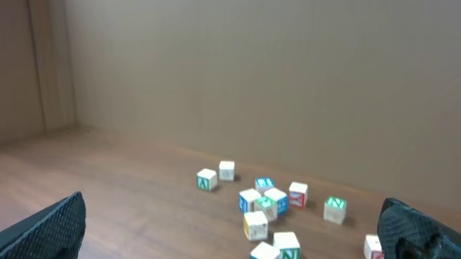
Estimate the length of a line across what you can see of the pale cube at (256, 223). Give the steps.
Actual span ≈ 4.1 cm
Edge pixels: (256, 211), (256, 239)
Apparent span = 239 - 211 = 28 px
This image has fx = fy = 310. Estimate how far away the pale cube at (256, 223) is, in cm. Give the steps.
Depth = focal length * actual span / apparent span = 310 * 4.1 / 28 = 45.4 cm
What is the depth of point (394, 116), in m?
0.561
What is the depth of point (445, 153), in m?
0.532
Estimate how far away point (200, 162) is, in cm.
74.4
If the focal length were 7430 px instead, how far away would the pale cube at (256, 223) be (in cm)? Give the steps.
Depth = focal length * actual span / apparent span = 7430 * 4.1 / 28 = 1088.0 cm
